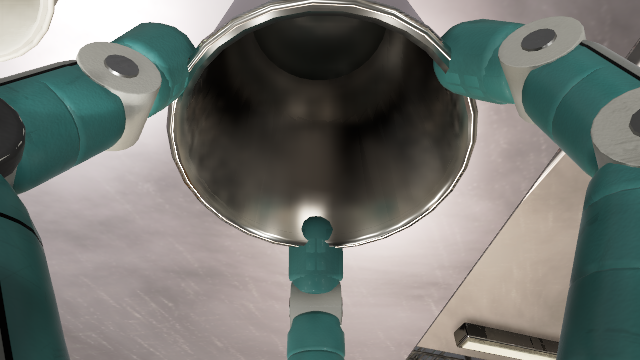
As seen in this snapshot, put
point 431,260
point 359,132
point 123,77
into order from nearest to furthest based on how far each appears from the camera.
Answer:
1. point 123,77
2. point 359,132
3. point 431,260

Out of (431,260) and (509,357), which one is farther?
(509,357)

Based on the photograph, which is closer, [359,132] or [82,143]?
[82,143]

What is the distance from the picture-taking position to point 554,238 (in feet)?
2.034

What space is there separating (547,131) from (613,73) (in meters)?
0.015

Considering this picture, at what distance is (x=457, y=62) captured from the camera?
0.363 feet

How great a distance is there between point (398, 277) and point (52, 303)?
43.6 centimetres

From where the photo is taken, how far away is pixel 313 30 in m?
0.199

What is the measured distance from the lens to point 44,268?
0.209 ft

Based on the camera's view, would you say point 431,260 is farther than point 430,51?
Yes

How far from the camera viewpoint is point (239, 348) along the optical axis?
55.9 centimetres

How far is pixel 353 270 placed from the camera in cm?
46.7

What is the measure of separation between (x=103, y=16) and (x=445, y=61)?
0.851 feet

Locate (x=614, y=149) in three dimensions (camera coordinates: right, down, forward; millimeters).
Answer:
(43, -4, 70)

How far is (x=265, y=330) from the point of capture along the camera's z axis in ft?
1.755

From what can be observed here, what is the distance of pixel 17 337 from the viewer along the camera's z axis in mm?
53

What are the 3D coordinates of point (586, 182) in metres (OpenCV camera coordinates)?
(0.309, 0.003, 0.557)

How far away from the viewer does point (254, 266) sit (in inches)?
18.16

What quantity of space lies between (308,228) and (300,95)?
0.234 ft

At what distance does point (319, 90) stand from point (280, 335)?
0.399 meters

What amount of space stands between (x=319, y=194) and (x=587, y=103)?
3.95 inches

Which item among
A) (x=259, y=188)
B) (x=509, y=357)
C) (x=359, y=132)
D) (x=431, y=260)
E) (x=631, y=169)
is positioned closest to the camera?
(x=631, y=169)

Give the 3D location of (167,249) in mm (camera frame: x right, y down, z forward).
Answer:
(-141, 64, 443)
